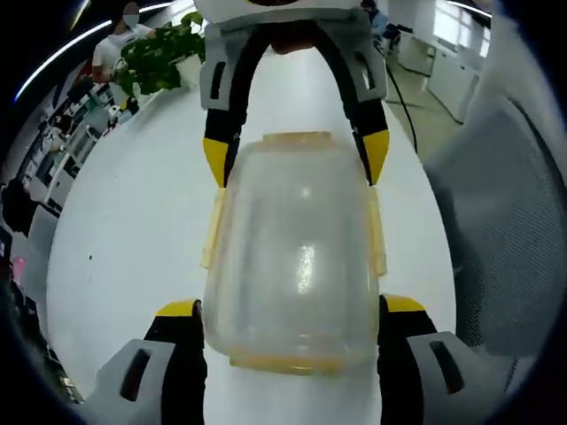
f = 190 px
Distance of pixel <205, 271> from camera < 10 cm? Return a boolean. False
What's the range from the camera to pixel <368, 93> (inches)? 3.8 in.
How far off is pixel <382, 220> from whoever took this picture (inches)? 7.5 in.
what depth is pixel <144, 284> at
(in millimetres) 183 mm.
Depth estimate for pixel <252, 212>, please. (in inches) 6.6 in.
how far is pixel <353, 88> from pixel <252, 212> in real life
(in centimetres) 12.9 cm.
